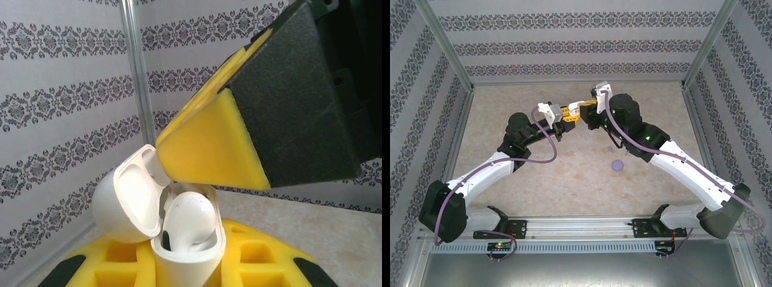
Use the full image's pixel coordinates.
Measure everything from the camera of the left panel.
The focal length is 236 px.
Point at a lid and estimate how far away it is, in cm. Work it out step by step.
Location: (128, 200)
Endpoints: (113, 171), (161, 230)
Size in the image = √((161 − 113)² + (230 − 171)²) = 76 px
Actual size ≈ 2.1 cm
Distance = focal length × actual size ÷ size in the image = 236 × 2.1 ÷ 76 = 6.5 cm
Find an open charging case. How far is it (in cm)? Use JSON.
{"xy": [188, 266], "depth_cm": 5.7}
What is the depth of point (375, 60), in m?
0.076
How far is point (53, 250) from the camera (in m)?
0.569
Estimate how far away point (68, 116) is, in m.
0.590
